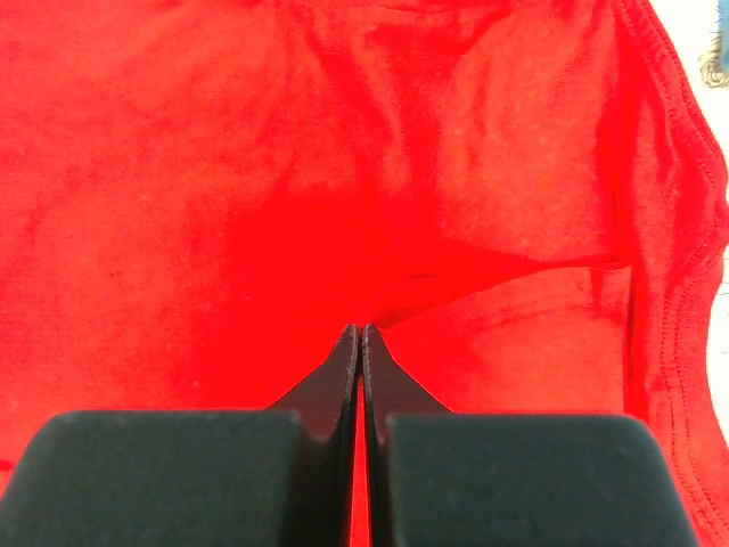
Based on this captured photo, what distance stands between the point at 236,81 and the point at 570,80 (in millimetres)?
162

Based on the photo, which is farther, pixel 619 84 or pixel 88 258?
pixel 88 258

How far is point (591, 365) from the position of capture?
223 millimetres

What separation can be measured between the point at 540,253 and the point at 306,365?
0.433ft

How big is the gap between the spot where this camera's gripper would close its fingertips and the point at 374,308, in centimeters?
8.2

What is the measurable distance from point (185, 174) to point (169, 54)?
0.060 m

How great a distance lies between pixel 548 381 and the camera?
22.7cm

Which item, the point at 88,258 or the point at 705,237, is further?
the point at 88,258

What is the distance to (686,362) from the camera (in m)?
0.218

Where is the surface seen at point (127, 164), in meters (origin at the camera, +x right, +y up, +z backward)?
(-0.123, 0.059, -0.229)

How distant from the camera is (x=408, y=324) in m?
0.231

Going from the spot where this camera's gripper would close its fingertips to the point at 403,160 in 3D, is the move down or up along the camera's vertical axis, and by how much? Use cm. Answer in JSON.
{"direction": "up", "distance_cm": 7.8}

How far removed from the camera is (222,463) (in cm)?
3.2

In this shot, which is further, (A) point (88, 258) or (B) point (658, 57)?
(A) point (88, 258)

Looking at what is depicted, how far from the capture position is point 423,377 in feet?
0.770

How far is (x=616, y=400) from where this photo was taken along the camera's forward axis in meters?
0.223

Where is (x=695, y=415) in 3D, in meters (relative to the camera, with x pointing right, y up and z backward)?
(0.168, -0.070, -0.225)

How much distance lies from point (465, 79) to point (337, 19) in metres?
0.068

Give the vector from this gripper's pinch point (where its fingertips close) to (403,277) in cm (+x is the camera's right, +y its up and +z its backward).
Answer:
(2.1, 2.0, -7.9)

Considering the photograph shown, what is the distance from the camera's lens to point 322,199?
226mm

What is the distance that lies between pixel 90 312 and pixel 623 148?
0.927ft

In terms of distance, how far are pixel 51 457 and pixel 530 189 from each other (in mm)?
221

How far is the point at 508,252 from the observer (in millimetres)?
222

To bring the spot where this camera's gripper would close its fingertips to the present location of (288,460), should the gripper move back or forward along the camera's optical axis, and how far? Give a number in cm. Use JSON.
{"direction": "back", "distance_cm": 11.1}

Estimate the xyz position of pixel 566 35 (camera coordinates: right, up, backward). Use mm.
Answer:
(95, 114, -208)
